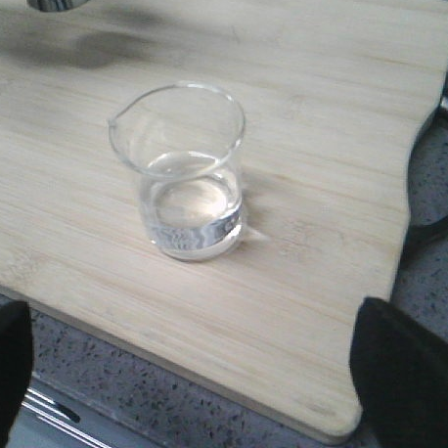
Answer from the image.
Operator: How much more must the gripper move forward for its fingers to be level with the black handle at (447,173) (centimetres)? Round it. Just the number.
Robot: 13
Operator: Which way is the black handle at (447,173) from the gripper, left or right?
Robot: right
